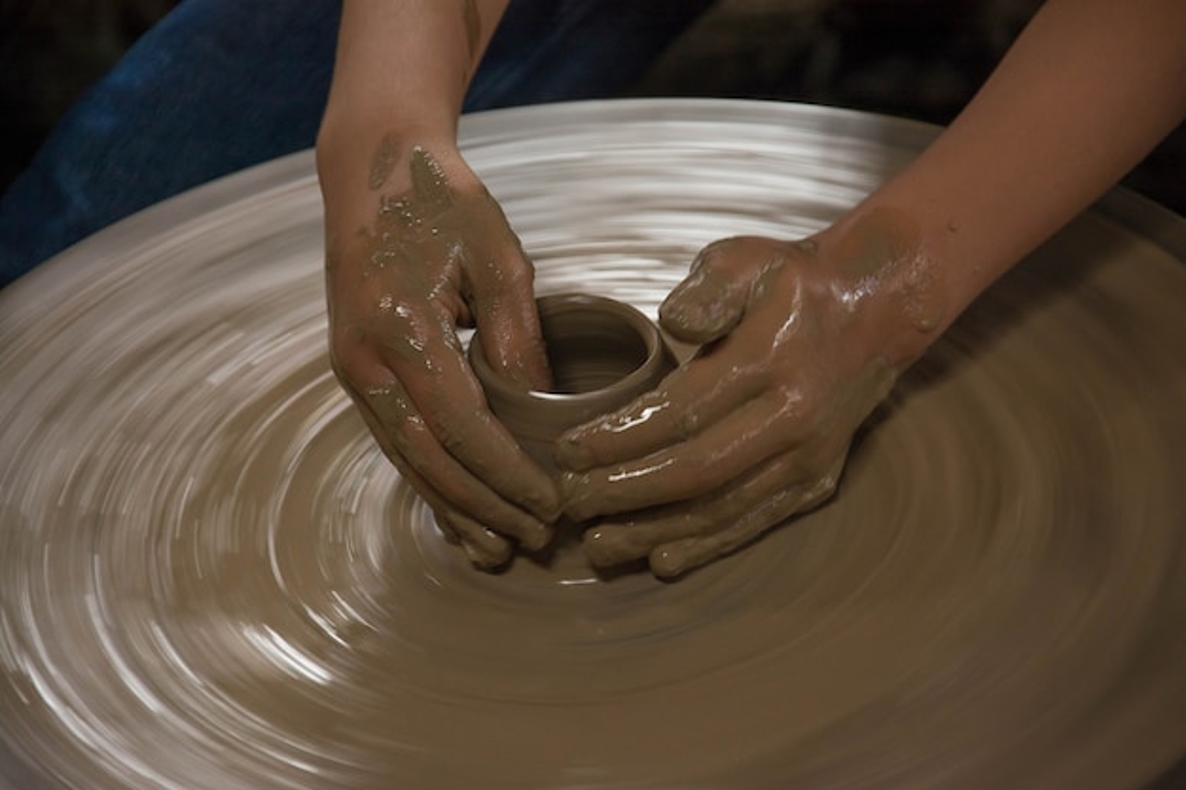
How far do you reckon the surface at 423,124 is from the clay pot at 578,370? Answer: 12.9 cm
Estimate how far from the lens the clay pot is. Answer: 88.3 cm
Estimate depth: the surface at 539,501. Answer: 80.1 cm
